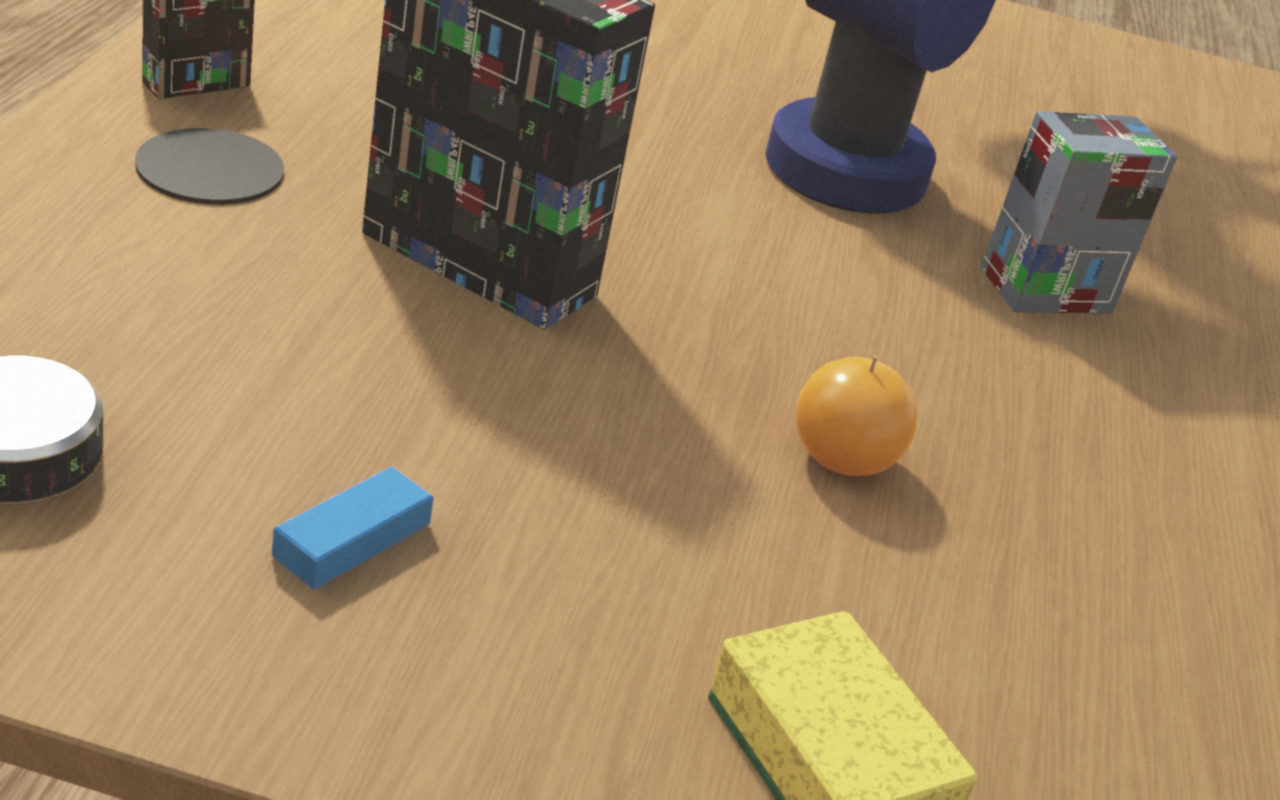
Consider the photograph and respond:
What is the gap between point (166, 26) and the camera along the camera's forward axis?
114.9 centimetres

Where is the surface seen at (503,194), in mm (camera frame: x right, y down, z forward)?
(-83, -124, 1002)

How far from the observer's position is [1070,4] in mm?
3753

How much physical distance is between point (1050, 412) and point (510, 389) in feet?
1.150

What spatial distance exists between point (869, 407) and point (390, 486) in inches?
10.63

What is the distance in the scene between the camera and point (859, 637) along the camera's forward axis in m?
0.795

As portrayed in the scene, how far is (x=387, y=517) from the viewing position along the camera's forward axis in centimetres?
83.1

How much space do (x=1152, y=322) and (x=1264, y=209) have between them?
0.867 ft

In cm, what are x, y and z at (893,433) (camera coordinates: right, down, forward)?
(14.2, 1.9, 93.0)

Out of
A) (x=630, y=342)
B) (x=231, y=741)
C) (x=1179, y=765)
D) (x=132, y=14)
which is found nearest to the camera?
(x=231, y=741)

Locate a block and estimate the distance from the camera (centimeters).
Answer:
[351,527], 82.0 centimeters

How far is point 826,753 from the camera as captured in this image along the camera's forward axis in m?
0.730

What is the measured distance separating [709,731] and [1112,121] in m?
0.574

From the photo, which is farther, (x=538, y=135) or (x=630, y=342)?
(x=630, y=342)

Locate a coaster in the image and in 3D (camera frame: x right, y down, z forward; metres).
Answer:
(209, 166), at (-0.288, -0.156, 1.109)

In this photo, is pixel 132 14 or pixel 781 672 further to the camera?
pixel 132 14

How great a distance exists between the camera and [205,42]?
1175mm

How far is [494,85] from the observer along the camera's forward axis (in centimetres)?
97.1

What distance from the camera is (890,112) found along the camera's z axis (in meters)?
1.215
